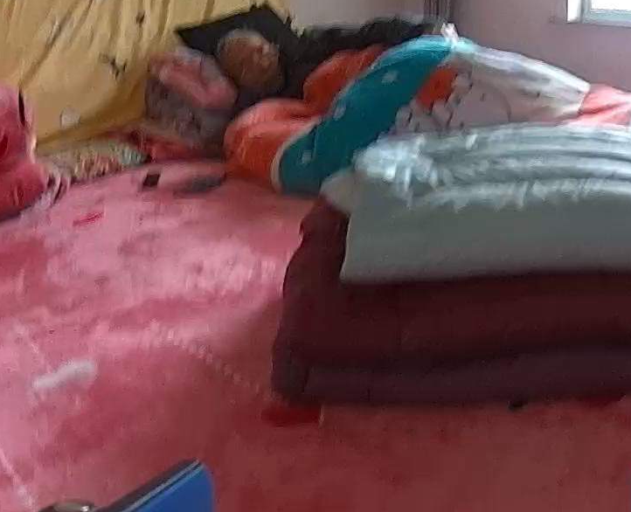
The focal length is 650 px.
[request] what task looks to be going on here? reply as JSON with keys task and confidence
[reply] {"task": "folding or tidying soft items on a pink surface", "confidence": "low"}
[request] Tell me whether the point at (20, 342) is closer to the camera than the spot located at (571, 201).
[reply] nope
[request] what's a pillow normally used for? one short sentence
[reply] It supports the head and neck while someone rests or sleeps.
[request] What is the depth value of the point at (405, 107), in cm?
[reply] 110.4
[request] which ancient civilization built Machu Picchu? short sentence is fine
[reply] Machu Picchu was built by the Inca in the 15th century.
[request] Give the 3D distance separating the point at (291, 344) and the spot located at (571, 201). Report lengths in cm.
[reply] 24.1
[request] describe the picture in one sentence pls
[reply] A blurry indoor view of a pink-covered surface with a stack of folded grey and maroon fabric on the right, and a person lying under a colourful orange, teal and white cover at the back.
